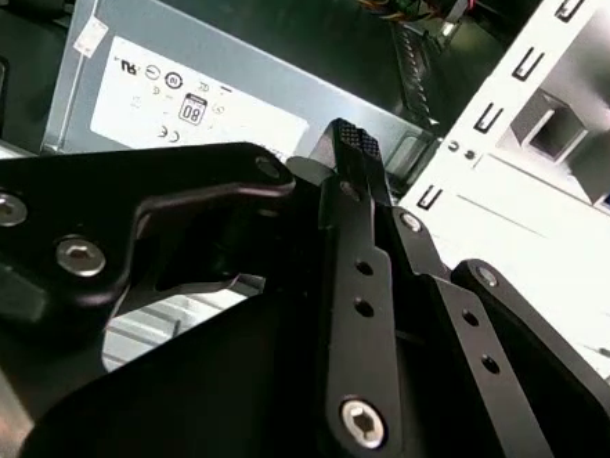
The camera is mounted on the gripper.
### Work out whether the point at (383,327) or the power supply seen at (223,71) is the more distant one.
power supply seen at (223,71)

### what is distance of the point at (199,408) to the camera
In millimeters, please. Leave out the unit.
68

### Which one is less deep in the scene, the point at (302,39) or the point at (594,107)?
point at (302,39)

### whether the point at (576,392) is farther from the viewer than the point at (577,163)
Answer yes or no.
no

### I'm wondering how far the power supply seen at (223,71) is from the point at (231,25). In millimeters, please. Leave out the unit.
18

